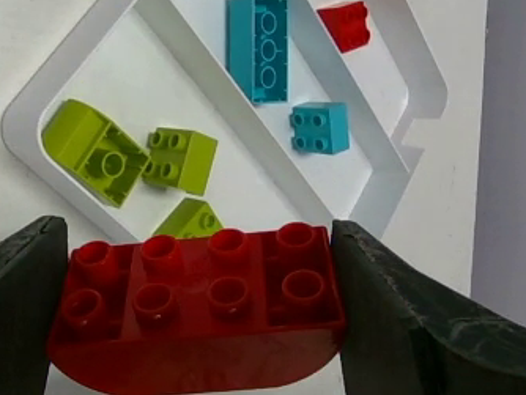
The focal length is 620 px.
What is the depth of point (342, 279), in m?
0.134
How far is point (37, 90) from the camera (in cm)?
28.1
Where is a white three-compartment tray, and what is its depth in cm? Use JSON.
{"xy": [166, 40], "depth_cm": 33.7}
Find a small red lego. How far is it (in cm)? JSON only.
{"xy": [233, 309], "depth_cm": 12.3}
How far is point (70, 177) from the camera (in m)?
0.275
